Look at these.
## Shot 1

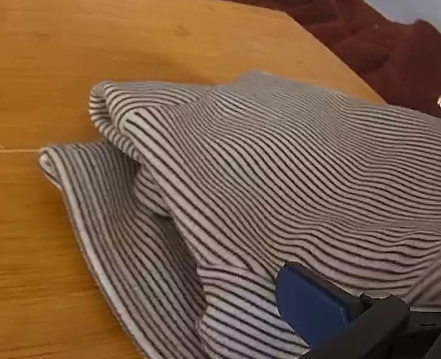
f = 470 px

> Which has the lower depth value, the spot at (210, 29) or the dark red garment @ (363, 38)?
the spot at (210, 29)
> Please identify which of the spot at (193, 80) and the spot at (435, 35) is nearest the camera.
the spot at (193, 80)
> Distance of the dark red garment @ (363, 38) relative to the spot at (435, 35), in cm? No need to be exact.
12 centimetres
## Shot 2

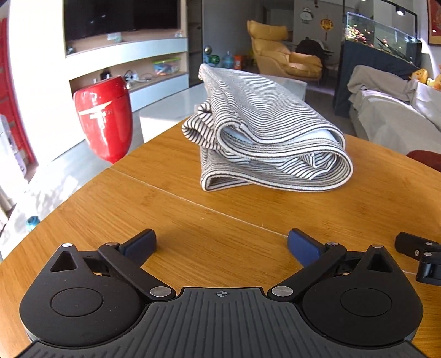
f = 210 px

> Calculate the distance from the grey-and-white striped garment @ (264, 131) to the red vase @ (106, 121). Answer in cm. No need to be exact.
78 centimetres
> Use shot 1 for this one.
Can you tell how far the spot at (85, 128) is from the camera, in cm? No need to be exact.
26 centimetres
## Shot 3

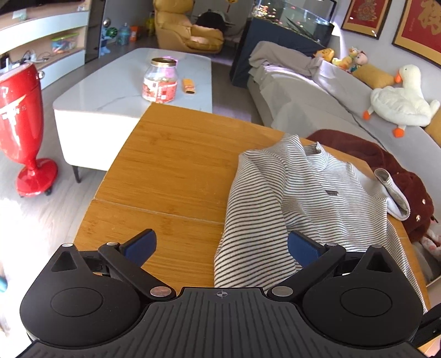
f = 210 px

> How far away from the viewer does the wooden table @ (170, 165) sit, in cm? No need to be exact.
27 centimetres
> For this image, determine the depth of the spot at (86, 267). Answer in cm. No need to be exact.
6 centimetres
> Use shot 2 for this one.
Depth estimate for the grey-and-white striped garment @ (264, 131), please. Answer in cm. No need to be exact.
18 centimetres
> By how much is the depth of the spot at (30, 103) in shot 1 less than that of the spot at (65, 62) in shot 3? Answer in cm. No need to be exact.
120 centimetres
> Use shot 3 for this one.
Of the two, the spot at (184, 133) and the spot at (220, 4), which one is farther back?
the spot at (220, 4)
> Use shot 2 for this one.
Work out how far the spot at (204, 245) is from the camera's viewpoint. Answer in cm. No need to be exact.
15 centimetres
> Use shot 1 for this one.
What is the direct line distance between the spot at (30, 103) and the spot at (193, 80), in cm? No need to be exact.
14 centimetres
